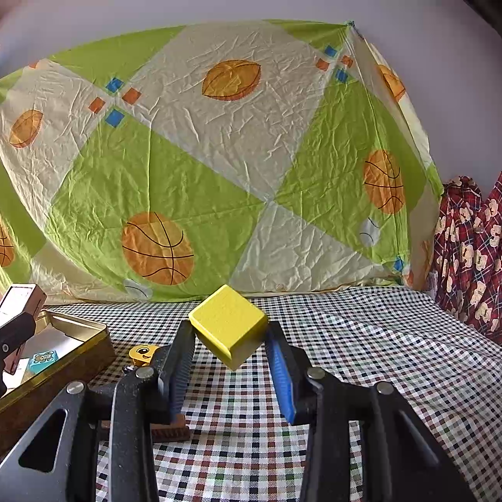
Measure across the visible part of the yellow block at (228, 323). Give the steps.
Physical size ≈ 3.3 cm
Edges: (205, 300), (255, 350)
Size in pixels = √((255 − 205)² + (350 − 300)²) = 71 px
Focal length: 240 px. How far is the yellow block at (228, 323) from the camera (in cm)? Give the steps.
Distance from the camera = focal length × physical size ÷ size in pixels = 240 × 3.3 ÷ 71 = 11.2 cm
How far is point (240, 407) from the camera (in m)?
0.214
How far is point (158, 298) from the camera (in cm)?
52.0
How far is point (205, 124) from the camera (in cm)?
42.7
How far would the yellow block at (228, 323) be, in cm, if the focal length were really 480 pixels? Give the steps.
Distance from the camera = focal length × physical size ÷ size in pixels = 480 × 3.3 ÷ 71 = 22.3 cm
